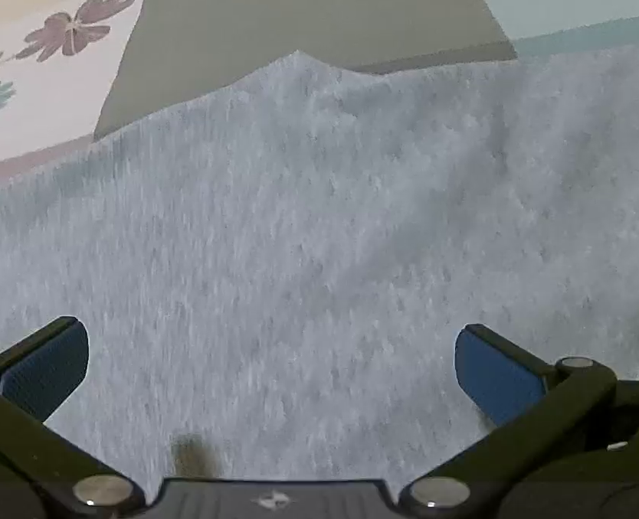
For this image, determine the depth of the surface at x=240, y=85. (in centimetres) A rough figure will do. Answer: The depth is 28 cm.
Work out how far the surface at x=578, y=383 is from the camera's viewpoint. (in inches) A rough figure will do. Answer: I'd say 3 in.
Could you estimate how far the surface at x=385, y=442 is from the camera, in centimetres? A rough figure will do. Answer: Around 17 cm.
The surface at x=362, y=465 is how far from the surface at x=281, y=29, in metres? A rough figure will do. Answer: Estimated: 0.27 m.
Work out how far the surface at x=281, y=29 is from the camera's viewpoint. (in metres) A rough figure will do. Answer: That's 0.33 m.
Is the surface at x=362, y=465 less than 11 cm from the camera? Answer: no
